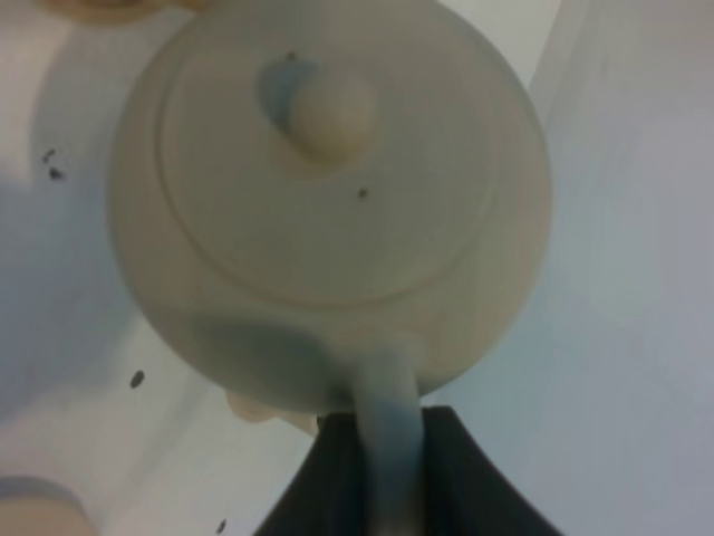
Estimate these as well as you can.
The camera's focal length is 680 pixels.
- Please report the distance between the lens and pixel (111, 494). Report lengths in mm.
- 267 mm
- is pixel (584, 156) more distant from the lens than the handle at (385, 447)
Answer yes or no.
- yes
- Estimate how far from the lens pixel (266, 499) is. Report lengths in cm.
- 35.5 cm
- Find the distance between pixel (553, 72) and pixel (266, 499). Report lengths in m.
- 0.320 m
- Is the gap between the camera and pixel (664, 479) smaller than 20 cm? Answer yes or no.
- no
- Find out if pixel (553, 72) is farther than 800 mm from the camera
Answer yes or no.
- no
